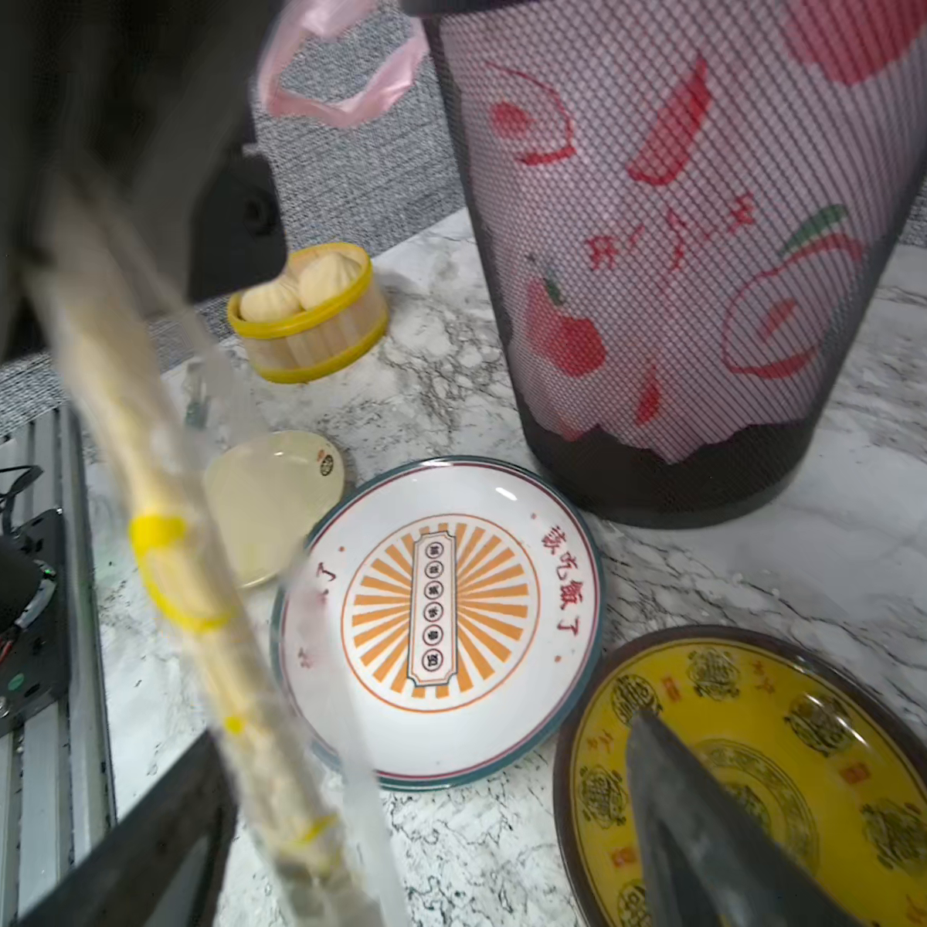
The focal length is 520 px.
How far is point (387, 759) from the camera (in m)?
0.26
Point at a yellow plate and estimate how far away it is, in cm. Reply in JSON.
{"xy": [816, 758], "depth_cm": 22.5}
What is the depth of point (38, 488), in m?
0.54
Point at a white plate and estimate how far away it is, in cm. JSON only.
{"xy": [512, 623], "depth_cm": 30.1}
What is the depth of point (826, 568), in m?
0.28
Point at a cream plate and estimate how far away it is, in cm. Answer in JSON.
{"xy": [276, 480], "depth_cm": 44.3}
